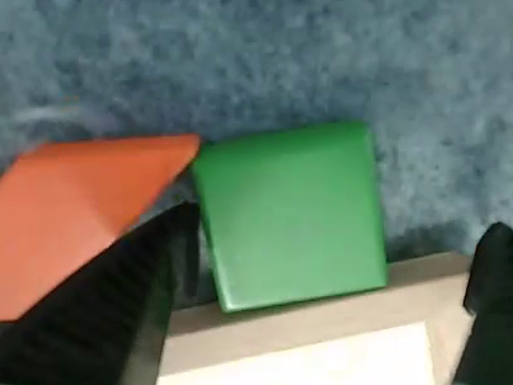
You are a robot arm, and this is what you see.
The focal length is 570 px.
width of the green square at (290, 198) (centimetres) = 3.5
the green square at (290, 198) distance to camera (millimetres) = 113
